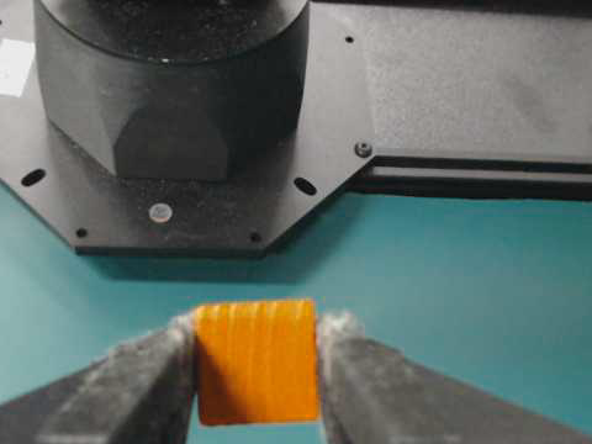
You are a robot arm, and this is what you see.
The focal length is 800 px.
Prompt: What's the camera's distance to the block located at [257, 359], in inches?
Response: I'd estimate 5.6 in.

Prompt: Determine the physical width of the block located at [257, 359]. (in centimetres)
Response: 2.1 cm wide.

